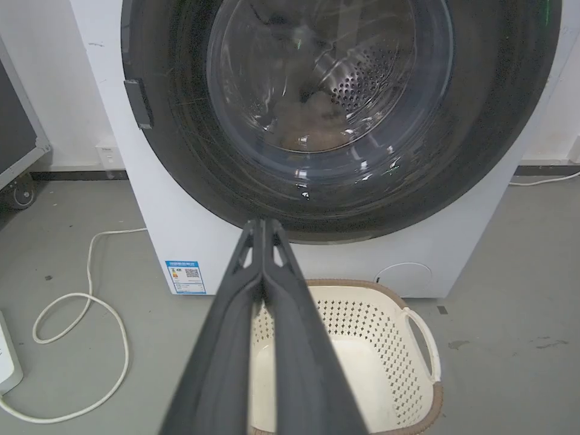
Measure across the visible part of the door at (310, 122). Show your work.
Physical size ≈ 48.5 cm
Endpoints: (138, 122), (526, 122)
Size in pixels = 526 - 138 = 388 px
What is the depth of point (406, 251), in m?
0.56
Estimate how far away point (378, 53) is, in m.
0.39
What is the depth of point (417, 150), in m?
0.41
